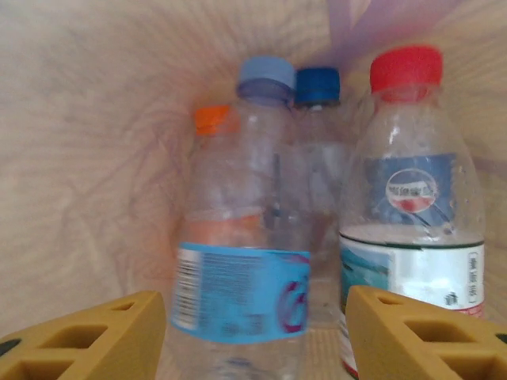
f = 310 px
The z-distance from the camera to the red cap at (416, 63) is 142mm.
The longest measurement of the blue label at (240, 296) is around 67mm.
Measured from the camera, the blue label at (240, 296) is 141mm away.
The span of the red cap at (416, 63) from edge to edge is 18mm.
The blue label at (240, 296) is roughly 43mm across.
Measured from the camera, the bottle at (240, 313) is 140mm away.
